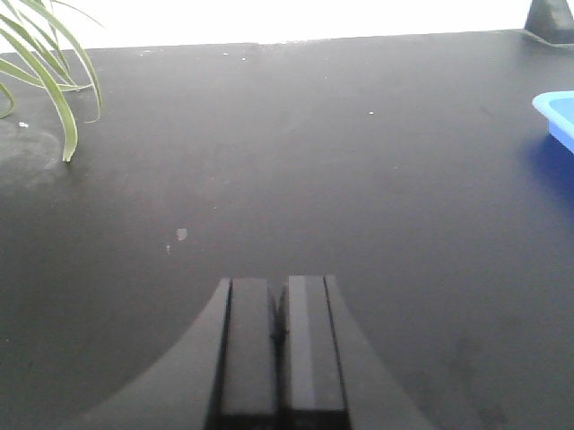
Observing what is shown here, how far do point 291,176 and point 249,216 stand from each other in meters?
0.068

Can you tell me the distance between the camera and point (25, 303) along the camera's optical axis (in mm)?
294

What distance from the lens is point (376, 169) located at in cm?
41.6

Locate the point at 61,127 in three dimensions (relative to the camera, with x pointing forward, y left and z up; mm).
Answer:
(510, 253, 80)

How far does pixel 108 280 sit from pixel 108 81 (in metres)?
0.402

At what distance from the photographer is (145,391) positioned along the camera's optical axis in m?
0.072

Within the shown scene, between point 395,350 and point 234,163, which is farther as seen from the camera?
point 234,163

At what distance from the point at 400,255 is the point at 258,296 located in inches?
9.26

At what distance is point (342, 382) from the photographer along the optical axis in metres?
0.079

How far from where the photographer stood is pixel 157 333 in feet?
0.888

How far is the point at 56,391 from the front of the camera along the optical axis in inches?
9.49

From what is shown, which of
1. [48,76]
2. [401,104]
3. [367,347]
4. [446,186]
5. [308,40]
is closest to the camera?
[367,347]

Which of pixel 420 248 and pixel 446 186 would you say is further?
pixel 446 186

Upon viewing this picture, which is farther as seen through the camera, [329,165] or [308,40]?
[308,40]

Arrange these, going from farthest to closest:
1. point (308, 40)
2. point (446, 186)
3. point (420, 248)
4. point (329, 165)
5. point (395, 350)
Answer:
point (308, 40) → point (329, 165) → point (446, 186) → point (420, 248) → point (395, 350)

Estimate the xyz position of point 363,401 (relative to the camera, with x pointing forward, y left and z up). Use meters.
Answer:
(0.072, -0.014, -0.034)

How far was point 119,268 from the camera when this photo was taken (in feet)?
1.046

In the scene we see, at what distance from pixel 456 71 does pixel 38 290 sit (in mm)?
569

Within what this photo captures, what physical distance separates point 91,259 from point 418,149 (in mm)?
318

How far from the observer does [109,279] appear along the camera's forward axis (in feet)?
1.016

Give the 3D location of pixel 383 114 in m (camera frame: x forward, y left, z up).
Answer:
(0.512, -0.120, 0.096)

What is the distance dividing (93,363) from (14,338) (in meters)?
0.058

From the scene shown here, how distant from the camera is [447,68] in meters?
0.626
